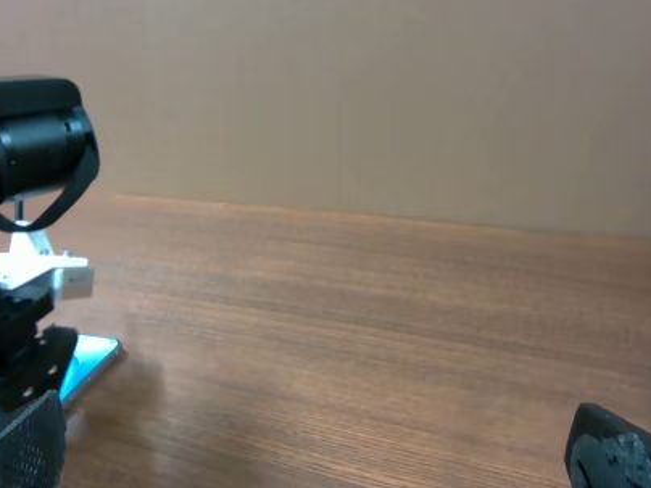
Q1. Point (x=140, y=110) or point (x=137, y=440): which one is farther away from the camera?
A1. point (x=140, y=110)

Q2. Point (x=468, y=342) or point (x=616, y=129): which one is farther away from the camera?
A2. point (x=616, y=129)

Q3. Point (x=374, y=263) or point (x=550, y=401): which one is farther away from the camera?
A3. point (x=374, y=263)

Q4. Say the depth of point (x=70, y=334). Use cm.
A4. 32.3

Q5. What is the direct line distance between point (x=374, y=263) and point (x=137, y=440) (cm)?
A5. 28.6

